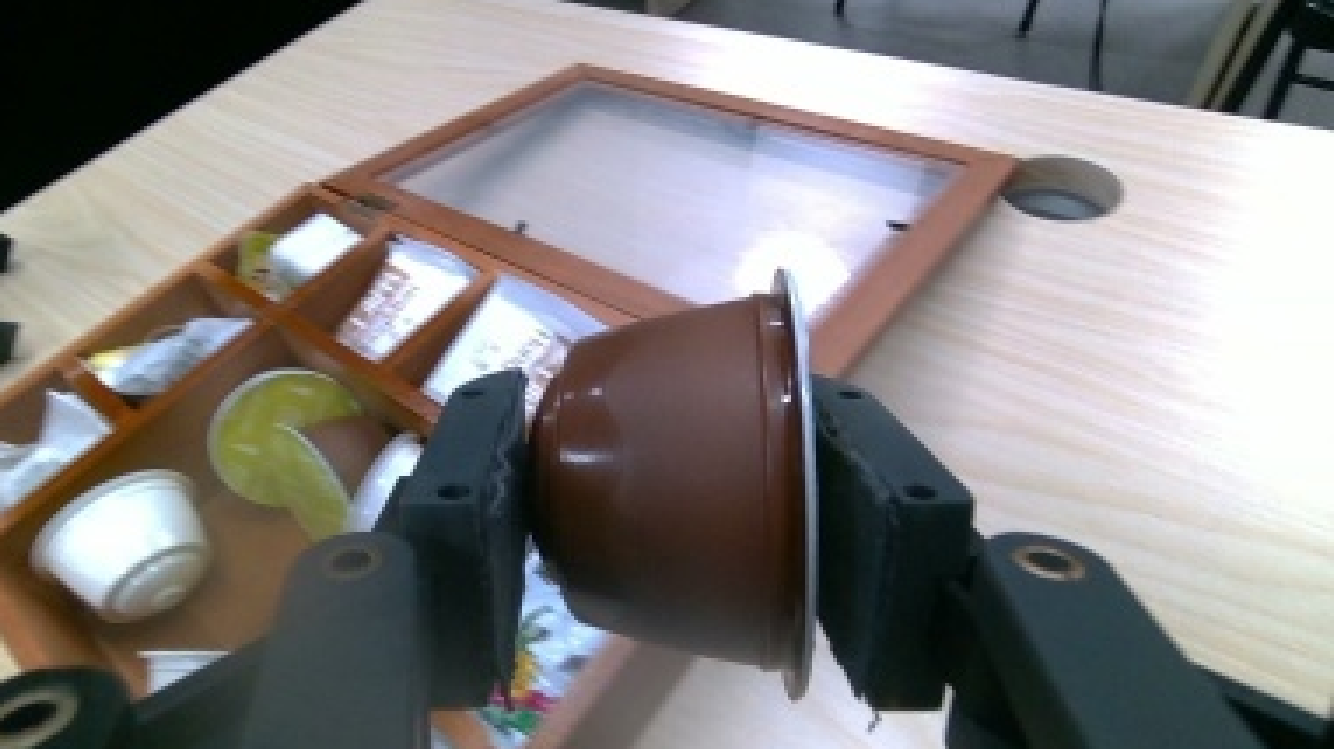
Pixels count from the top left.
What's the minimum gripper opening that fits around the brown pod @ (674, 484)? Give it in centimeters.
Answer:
3.1 centimeters
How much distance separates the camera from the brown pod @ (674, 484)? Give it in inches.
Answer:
3.3 inches
